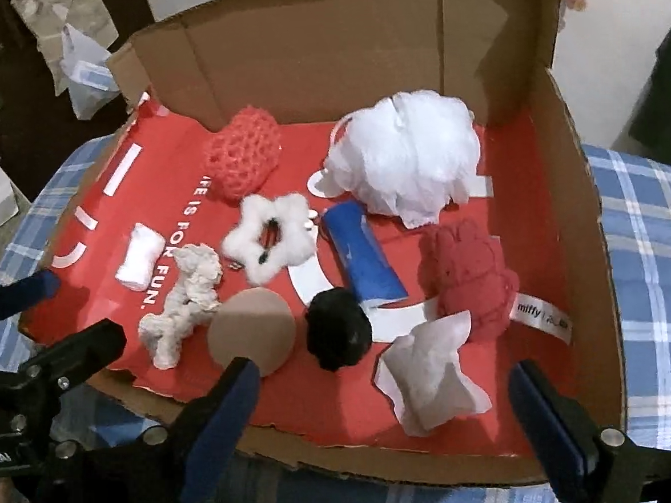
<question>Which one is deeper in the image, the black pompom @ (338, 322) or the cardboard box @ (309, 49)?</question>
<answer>the cardboard box</answer>
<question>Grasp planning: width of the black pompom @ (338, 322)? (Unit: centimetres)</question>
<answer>3.2cm</answer>
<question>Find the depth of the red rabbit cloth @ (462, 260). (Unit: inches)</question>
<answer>6.9in</answer>
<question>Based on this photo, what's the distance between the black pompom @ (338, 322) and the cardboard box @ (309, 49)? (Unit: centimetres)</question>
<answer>21.2cm</answer>
